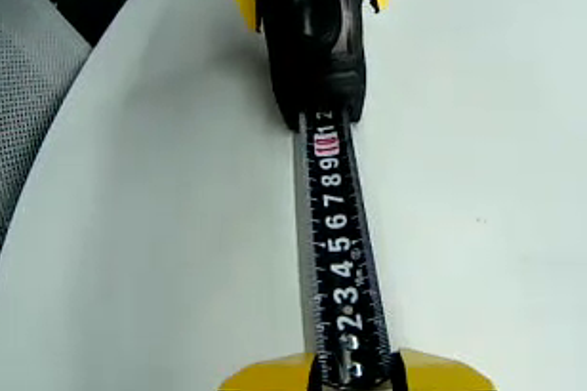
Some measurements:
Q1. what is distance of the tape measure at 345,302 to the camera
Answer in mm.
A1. It's 129 mm away.

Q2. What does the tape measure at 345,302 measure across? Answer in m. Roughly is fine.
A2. Approximately 0.02 m.

